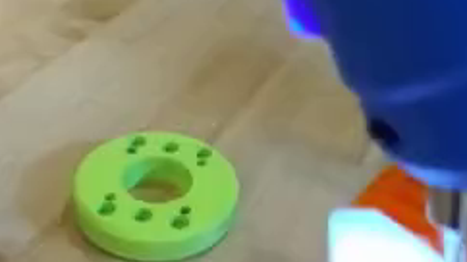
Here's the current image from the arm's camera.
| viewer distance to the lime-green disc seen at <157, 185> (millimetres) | 405 |
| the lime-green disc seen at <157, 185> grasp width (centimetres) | 8.5 |
